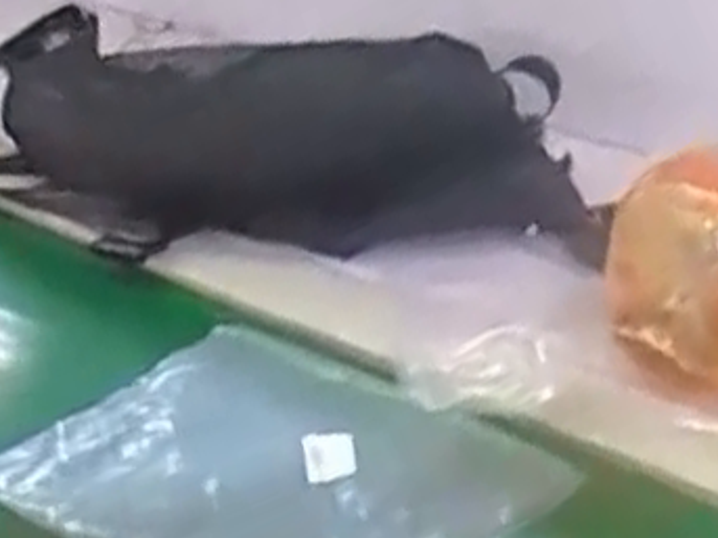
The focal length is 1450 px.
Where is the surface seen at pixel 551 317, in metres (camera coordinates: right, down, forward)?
(0.089, 0.022, 0.675)

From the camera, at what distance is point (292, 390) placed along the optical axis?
2.130 ft

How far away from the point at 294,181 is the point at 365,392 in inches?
8.54

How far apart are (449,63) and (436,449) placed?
1.014ft

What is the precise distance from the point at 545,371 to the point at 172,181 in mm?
258

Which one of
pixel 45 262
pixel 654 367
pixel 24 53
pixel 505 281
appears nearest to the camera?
pixel 654 367

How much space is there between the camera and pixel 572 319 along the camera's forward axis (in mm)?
676

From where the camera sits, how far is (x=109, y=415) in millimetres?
630

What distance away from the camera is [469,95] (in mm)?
840

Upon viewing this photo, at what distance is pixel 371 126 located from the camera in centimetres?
84.5

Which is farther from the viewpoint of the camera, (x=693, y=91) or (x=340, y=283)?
(x=693, y=91)

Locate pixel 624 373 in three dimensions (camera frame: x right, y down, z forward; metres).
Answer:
(0.118, 0.046, 0.648)

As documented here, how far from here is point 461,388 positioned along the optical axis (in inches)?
25.16

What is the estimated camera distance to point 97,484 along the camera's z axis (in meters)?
0.60

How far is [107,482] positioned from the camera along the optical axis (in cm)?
60.5

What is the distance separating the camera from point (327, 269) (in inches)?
29.68

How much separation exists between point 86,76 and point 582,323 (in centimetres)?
39.3

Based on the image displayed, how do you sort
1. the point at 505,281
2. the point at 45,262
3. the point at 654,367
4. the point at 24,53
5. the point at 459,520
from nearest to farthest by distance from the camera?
1. the point at 459,520
2. the point at 654,367
3. the point at 505,281
4. the point at 45,262
5. the point at 24,53

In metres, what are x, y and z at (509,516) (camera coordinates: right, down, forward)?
(0.060, 0.098, 0.578)

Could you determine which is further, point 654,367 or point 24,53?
point 24,53

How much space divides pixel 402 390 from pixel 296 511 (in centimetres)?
8.8

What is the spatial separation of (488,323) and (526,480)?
9.7 cm

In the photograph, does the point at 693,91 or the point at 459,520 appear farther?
the point at 693,91
